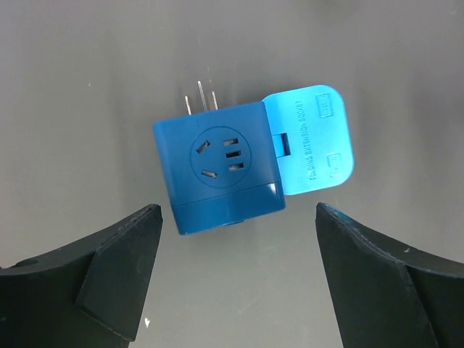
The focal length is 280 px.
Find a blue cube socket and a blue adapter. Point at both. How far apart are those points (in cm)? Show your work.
Blue cube socket: pixel (221, 172), depth: about 15.1 cm
Blue adapter: pixel (226, 157), depth: about 15.1 cm
Offset in the image plane: about 0.8 cm
Depth offset = 15.1 - 15.1 = 0.0 cm
Straight-line distance = sqrt(offset in the image plane^2 + depth offset^2) = sqrt(0.8^2 + 0.0^2) = 0.8 cm
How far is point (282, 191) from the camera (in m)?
0.157
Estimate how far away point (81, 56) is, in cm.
18.4
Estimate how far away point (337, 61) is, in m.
0.212
